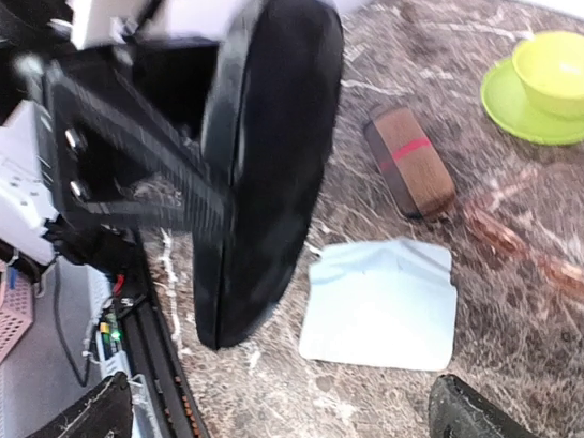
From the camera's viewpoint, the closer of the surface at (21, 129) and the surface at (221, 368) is the surface at (221, 368).
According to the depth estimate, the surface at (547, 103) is 0.293 metres from the camera.
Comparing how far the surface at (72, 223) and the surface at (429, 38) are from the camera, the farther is the surface at (429, 38).
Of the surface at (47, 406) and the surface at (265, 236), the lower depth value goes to the surface at (265, 236).
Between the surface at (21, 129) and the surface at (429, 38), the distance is 0.682 metres.
